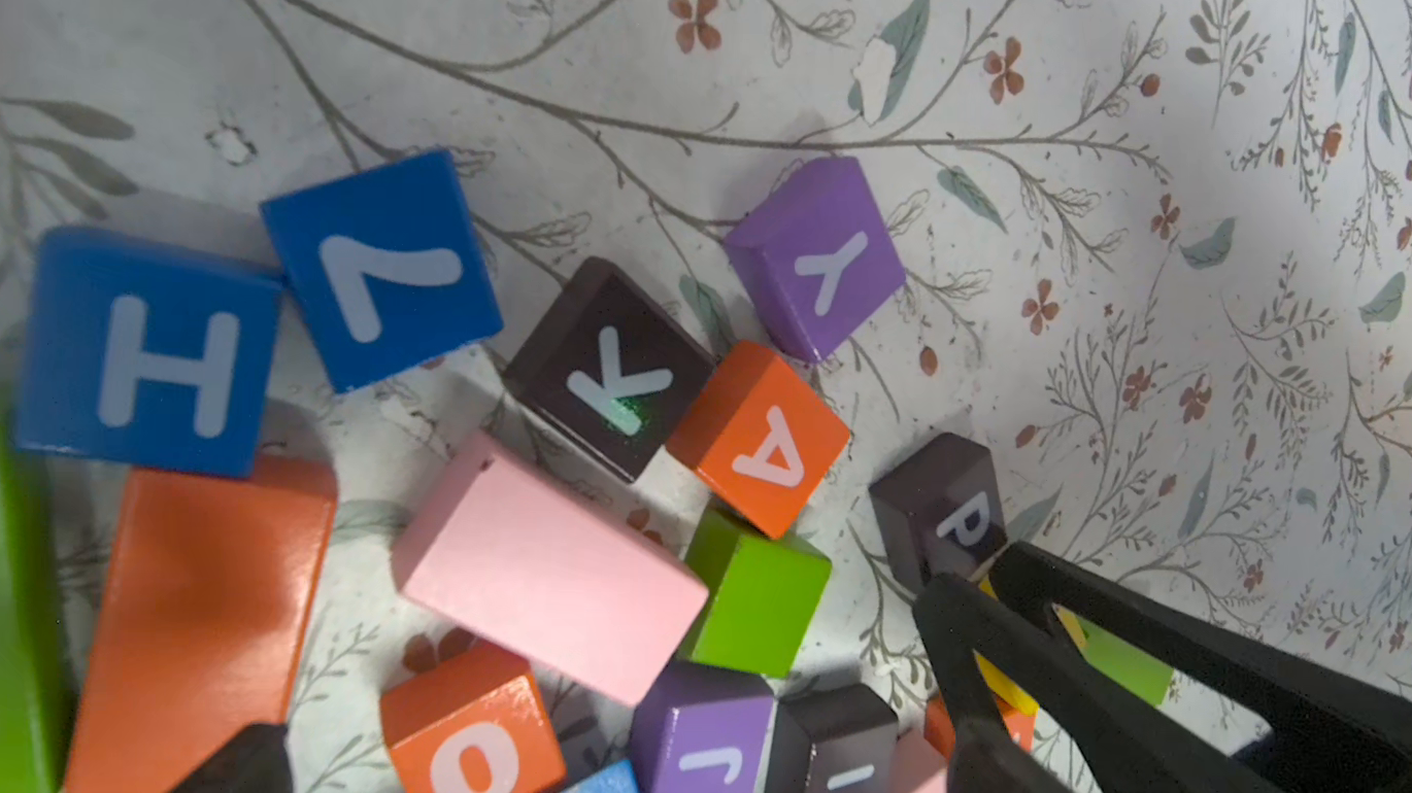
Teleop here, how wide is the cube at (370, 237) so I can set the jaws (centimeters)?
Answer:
~2.8 cm
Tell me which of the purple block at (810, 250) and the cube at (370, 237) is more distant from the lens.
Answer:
the purple block
